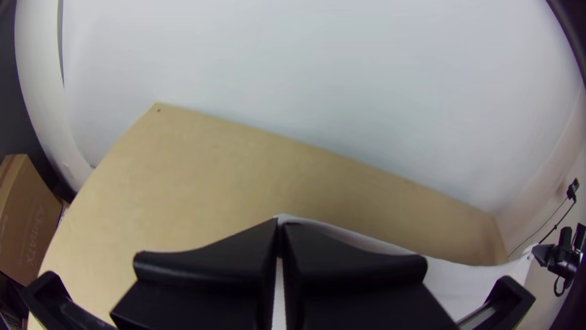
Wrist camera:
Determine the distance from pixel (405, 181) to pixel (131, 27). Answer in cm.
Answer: approximately 66.9 centimeters
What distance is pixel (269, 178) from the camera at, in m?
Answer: approximately 0.321 meters
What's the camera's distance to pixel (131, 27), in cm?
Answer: approximately 25.5 centimeters
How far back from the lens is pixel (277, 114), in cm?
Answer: approximately 38.8 centimeters
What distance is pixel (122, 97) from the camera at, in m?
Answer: approximately 0.366 meters
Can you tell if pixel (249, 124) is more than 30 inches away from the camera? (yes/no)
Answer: no
